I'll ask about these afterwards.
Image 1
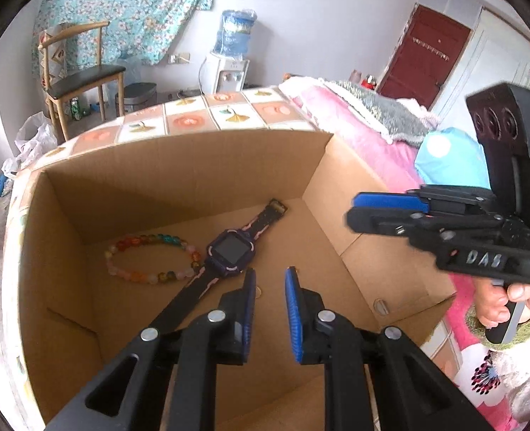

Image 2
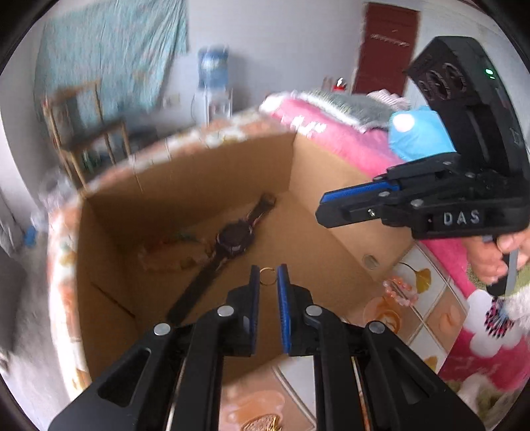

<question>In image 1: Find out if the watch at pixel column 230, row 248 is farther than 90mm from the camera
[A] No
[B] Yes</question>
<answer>B</answer>
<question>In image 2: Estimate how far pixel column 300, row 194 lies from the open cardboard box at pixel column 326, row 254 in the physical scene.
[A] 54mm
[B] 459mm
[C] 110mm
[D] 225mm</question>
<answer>C</answer>
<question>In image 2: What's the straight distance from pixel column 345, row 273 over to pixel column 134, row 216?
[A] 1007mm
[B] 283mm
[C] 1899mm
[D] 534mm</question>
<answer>B</answer>
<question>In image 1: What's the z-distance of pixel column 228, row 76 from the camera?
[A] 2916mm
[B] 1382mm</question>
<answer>B</answer>
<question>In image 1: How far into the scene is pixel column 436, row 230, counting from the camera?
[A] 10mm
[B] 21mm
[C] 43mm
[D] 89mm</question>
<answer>D</answer>
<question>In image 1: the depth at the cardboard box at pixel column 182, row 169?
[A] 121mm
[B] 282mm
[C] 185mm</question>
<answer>C</answer>
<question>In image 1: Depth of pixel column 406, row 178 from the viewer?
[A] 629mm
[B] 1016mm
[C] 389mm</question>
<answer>C</answer>
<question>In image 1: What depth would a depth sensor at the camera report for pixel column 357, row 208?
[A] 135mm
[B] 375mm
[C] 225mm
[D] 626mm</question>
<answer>A</answer>
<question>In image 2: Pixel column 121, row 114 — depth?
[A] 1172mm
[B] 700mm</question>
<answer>A</answer>
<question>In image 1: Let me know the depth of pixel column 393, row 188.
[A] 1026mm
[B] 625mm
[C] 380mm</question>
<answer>C</answer>
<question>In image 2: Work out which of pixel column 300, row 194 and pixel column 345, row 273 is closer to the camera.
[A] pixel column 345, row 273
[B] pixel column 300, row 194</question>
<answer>A</answer>
